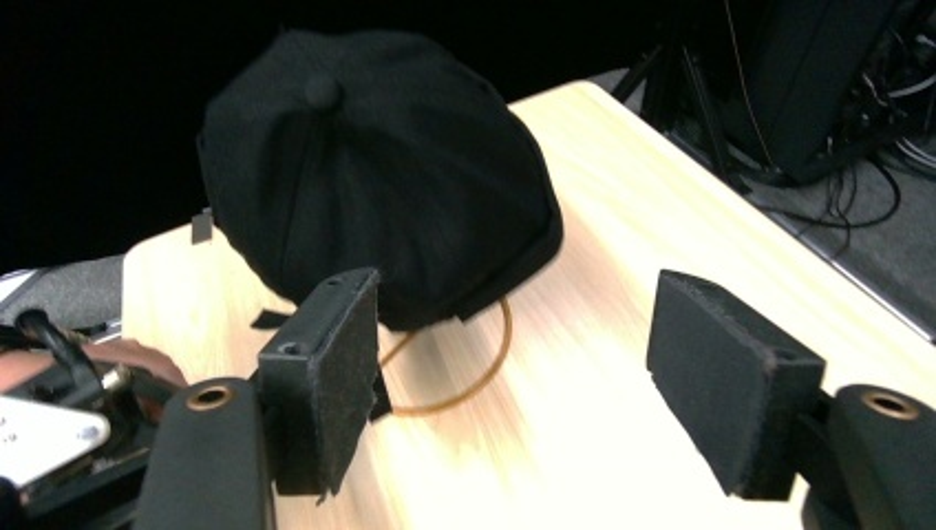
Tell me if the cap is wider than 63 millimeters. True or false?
true
